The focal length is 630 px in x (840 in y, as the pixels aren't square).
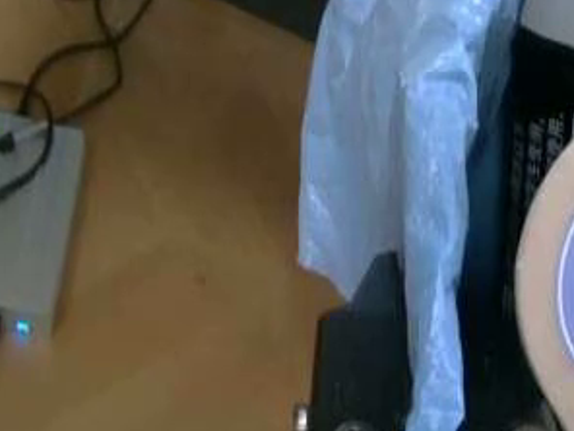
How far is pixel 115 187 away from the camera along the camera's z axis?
107.3cm

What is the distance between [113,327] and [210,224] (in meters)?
0.211

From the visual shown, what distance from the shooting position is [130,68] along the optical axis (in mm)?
1188

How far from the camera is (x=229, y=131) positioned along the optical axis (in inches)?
46.60

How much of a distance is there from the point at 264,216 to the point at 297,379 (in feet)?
0.776

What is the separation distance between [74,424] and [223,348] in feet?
0.751

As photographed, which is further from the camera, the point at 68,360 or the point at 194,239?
the point at 194,239

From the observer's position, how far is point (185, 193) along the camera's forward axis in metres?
1.101

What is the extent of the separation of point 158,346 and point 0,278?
0.734 ft

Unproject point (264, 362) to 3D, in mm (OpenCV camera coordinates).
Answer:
(-32, 176, 1002)

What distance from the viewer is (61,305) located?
3.167 feet

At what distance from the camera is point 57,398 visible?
906 millimetres

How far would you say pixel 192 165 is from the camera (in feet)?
3.707

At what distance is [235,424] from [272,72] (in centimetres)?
55.2

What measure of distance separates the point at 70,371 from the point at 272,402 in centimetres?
29.3

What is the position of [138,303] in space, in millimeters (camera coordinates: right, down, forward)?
(-223, 104, 994)

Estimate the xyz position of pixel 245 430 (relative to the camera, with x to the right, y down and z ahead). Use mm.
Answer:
(-60, 243, 945)

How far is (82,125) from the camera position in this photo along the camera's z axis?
1108 mm

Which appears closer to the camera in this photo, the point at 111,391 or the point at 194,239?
the point at 111,391

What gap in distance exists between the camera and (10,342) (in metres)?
0.923
